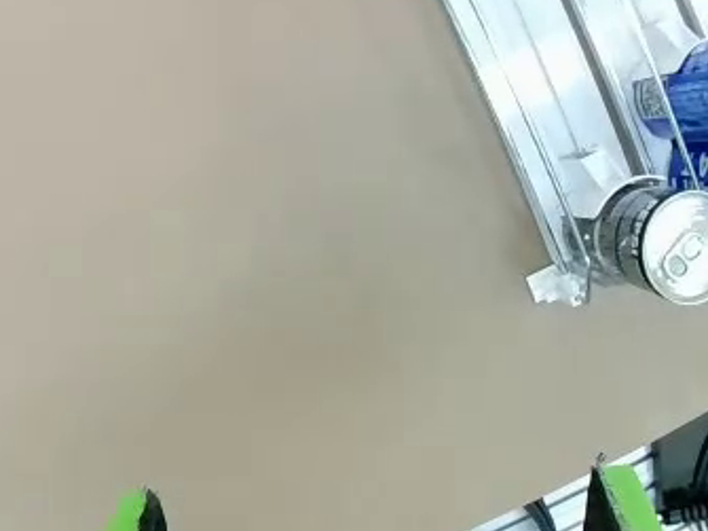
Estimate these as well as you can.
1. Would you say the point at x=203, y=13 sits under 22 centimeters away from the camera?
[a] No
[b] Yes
a
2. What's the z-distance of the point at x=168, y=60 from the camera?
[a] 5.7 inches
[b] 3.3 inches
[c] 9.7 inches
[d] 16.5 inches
d
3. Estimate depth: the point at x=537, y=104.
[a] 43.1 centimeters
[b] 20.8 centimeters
a
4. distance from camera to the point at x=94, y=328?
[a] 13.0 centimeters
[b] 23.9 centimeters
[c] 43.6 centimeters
c
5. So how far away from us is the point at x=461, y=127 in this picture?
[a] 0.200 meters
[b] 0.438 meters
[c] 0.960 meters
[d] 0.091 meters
b
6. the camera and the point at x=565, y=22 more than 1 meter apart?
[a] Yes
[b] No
b
